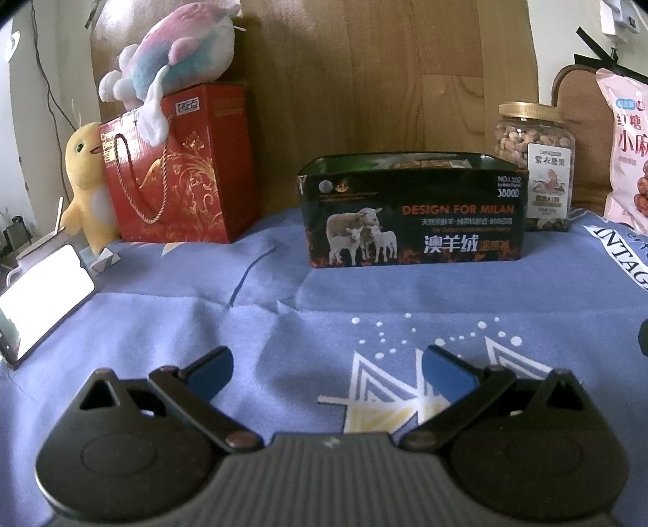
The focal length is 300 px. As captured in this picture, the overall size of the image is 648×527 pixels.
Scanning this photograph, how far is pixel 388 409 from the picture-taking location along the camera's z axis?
0.447 ft

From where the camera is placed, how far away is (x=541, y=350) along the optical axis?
146 mm

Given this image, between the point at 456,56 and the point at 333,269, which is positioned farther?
the point at 456,56

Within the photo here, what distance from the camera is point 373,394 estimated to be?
5.72 inches

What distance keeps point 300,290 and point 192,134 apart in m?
0.222

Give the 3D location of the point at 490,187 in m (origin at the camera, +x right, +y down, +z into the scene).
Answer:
(0.129, -0.074, 0.213)

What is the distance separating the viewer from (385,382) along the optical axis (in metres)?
0.151

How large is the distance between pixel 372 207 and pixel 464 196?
7.6cm

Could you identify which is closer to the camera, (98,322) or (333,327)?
(333,327)

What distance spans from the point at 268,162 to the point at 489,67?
1.136ft

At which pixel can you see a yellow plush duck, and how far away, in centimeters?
[87,178], 32.5 centimeters

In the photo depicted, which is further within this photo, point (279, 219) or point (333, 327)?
point (279, 219)

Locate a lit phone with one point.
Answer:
[41, 295]

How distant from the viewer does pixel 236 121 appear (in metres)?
0.329

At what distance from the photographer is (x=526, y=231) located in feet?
0.959

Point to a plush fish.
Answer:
(177, 44)

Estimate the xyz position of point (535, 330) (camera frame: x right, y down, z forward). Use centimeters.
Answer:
(13.1, 3.3, 16.0)

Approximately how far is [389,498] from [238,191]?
0.370 m

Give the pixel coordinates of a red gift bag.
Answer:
(177, 166)

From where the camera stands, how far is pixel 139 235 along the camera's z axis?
0.364 meters

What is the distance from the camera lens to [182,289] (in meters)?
0.252
